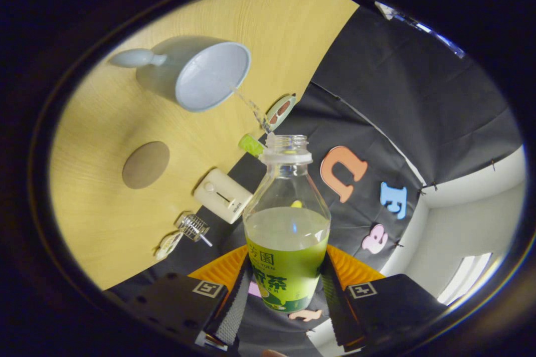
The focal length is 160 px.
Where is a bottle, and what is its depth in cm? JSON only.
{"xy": [286, 214], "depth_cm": 9.6}
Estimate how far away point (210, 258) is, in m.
0.618
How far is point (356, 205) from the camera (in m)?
0.881
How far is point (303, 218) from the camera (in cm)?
9.6
